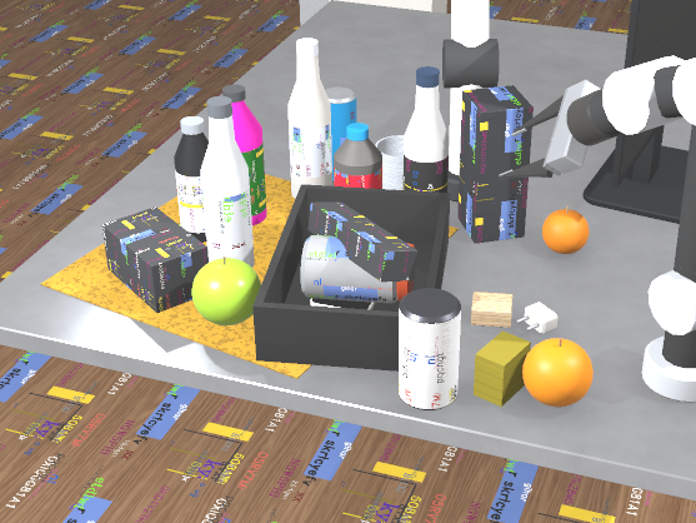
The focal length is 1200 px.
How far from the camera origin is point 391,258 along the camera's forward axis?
4.483 feet

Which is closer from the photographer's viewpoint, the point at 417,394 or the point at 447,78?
the point at 417,394

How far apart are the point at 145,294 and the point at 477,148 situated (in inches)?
18.20

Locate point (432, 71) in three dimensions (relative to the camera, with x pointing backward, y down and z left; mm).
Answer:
(-1529, -242, -109)

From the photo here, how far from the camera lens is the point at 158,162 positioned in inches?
72.51

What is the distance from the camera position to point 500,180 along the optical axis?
5.166 ft

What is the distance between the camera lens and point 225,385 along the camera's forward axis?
1.375 m

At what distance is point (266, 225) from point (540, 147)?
0.481 m

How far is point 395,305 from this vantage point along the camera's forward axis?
1480 millimetres

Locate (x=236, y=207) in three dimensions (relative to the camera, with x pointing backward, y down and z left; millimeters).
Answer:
(-1504, -68, 139)

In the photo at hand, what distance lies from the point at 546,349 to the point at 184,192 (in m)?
0.560

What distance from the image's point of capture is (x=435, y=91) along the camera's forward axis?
1.535 metres

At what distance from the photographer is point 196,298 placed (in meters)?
1.423

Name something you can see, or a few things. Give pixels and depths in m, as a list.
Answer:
- bottle (309, 121): 1.654 m
- block (500, 368): 1.289 m
- plug (540, 318): 1.421 m
- box (154, 257): 1.461 m

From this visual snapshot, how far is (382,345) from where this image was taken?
1.354 m

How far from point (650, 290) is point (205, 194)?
0.560 m
